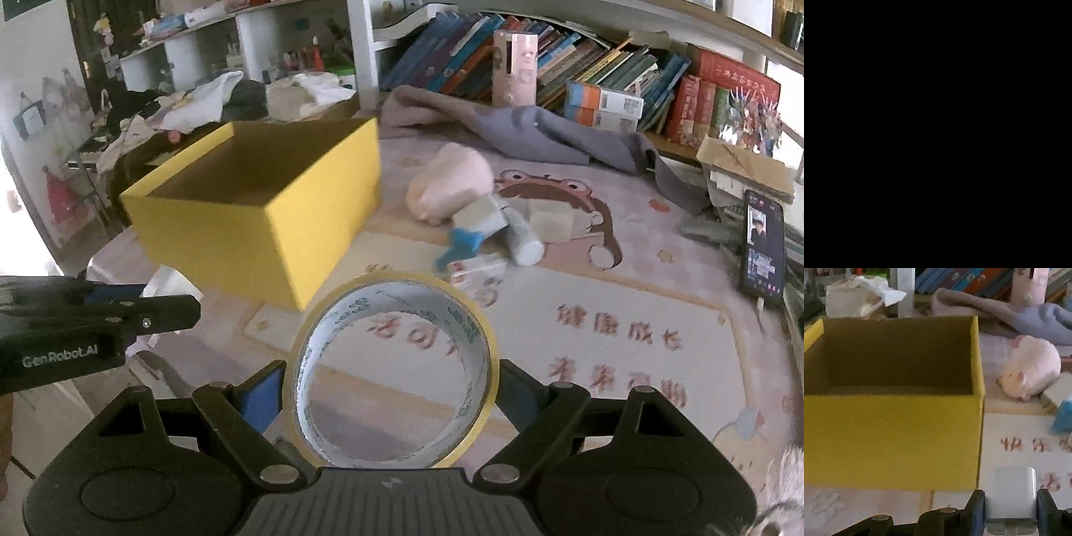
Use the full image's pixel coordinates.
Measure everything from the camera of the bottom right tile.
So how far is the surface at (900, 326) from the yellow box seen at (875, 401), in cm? 21.5 centimetres
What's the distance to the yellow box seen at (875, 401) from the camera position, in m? 0.260 metres
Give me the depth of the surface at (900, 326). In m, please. 0.445 metres
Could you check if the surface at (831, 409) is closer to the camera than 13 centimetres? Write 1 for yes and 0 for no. 0
